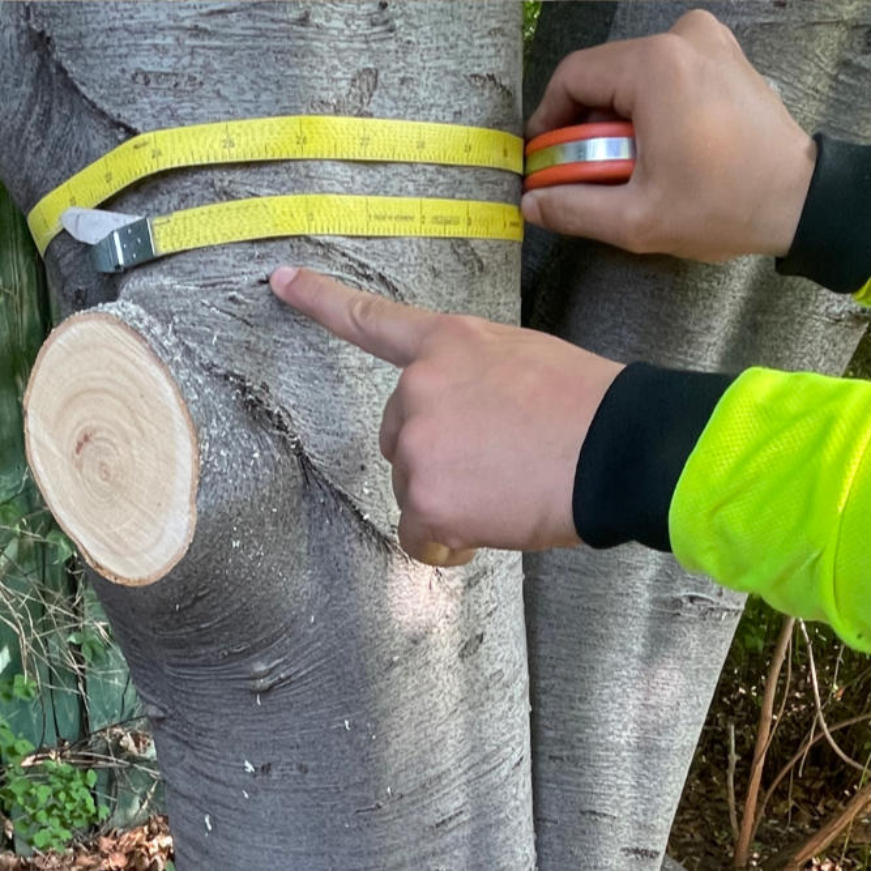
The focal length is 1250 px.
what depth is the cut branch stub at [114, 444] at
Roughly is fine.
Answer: Maybe 57 cm.
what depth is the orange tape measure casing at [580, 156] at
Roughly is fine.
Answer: Maybe 63 cm.
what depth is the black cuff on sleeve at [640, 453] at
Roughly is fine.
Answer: Maybe 51 cm.
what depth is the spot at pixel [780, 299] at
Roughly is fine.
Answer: Maybe 74 cm.
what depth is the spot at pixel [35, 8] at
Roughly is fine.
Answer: Maybe 59 cm.
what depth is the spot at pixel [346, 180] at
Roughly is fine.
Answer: Maybe 59 cm.
